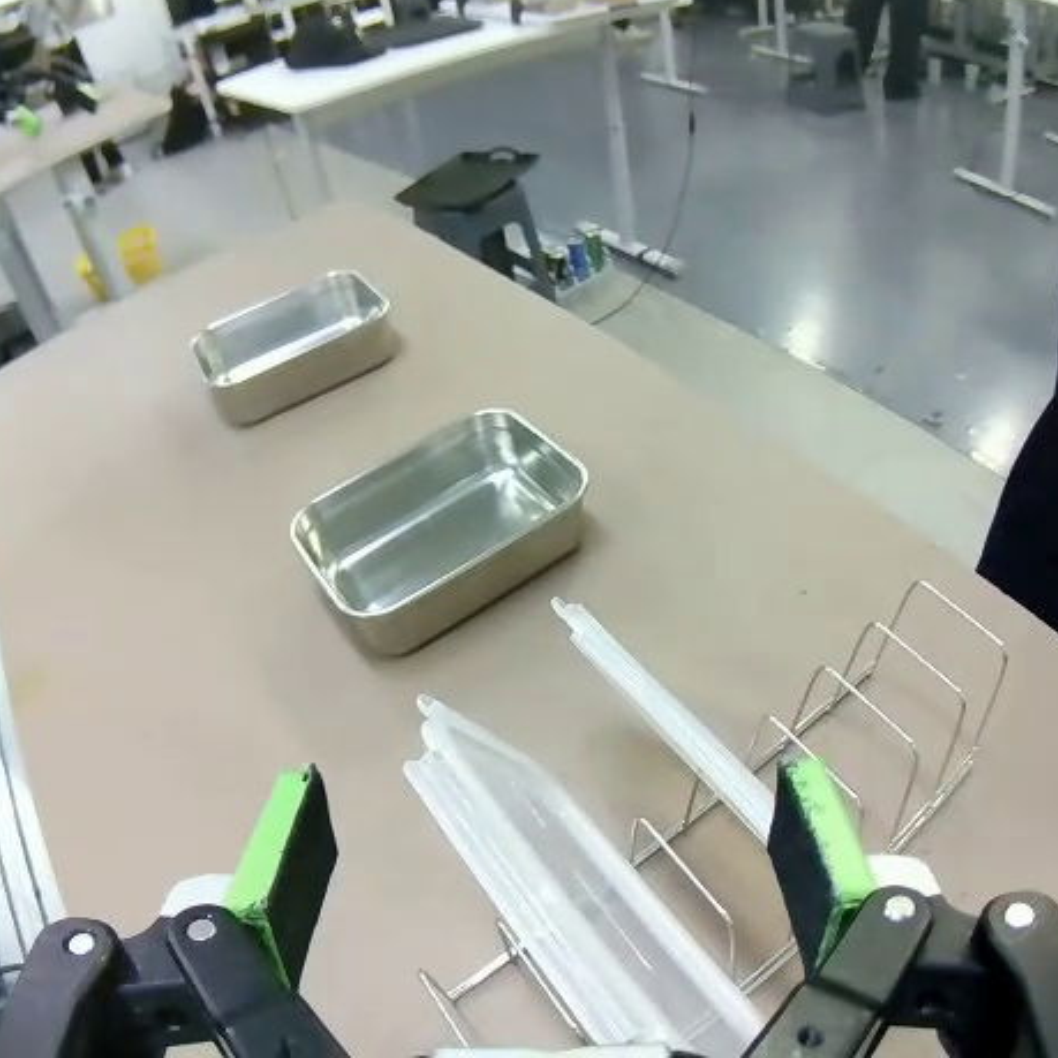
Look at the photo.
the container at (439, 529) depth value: 610 millimetres.
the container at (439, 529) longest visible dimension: 189 millimetres.
